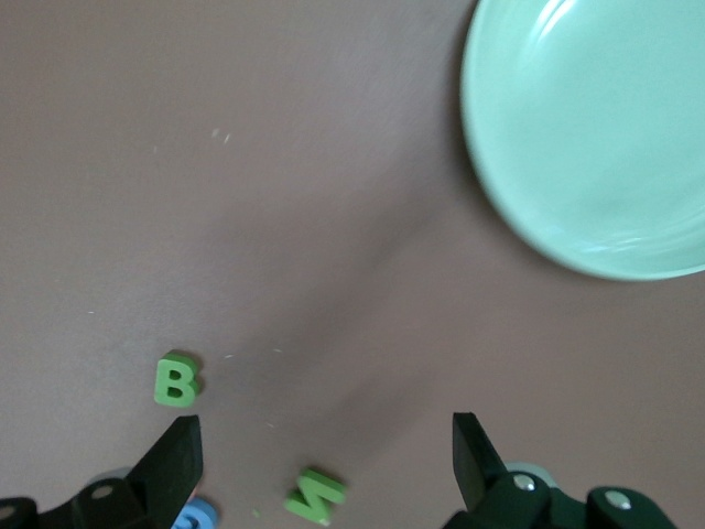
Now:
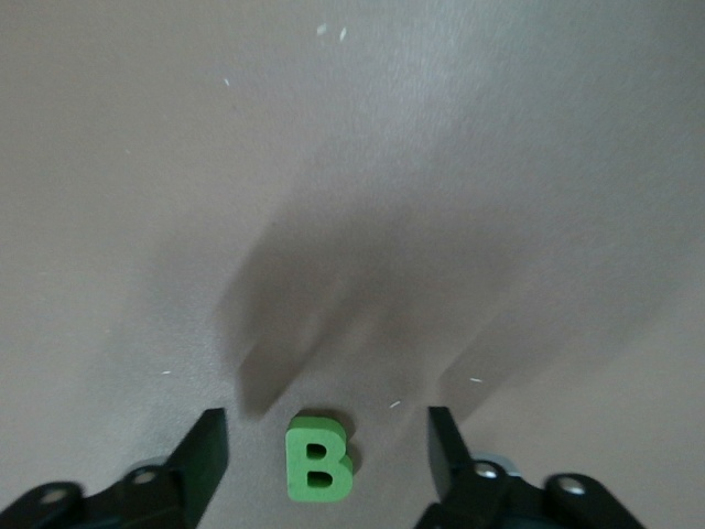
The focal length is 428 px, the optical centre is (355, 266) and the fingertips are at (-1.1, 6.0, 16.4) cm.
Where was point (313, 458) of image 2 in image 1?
[172, 379]
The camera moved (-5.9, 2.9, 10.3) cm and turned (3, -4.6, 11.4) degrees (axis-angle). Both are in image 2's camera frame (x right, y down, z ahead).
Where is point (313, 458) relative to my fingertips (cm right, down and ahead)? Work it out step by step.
In image 1: (172, 379)
Lens distortion: small
With the camera's turn undone = (172, 379) rotated by (-3, 4.6, -11.4) degrees = (236, 430)
Shift in x = 236 - 313 = -77 px
Pixels from centre = 236 - 355 = -119 px
Depth = (focal length * move right - pixels from centre * move ahead) / shift = (428 * (-5.9) - (-119) * 10.3) / (-77) = (-2525.2 - (-1225.7)) / (-77) = -1299.5 / (-77) = 16.9 cm
Right of the camera = (x - centre x) * depth / focal length = (313 - 355) * 16.9 / 428 = -1.7 cm
Down from the camera = (y - centre y) * depth / focal length = (458 - 266) * 16.9 / 428 = 7.6 cm
From the fingertips = (right, down, depth) - fingertips = (-1.7, 7.6, 16.9) - (-1.1, 6.0, 16.4) = (-0.6, 1.6, 0.5) cm
Between the fingers? maybe
